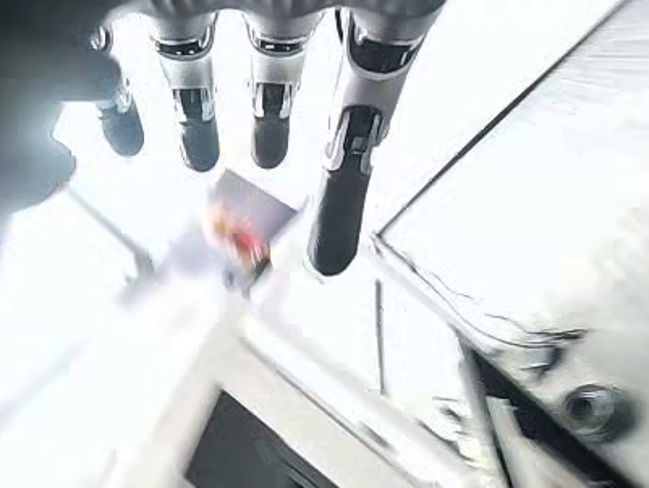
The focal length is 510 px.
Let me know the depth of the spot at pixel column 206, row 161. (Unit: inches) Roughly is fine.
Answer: ~7 in
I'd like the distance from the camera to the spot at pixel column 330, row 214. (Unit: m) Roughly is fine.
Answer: ~0.14 m
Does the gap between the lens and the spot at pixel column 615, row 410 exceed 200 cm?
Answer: no
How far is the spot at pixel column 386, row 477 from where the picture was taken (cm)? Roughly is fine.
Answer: ~63 cm
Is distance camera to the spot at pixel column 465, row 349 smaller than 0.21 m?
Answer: no
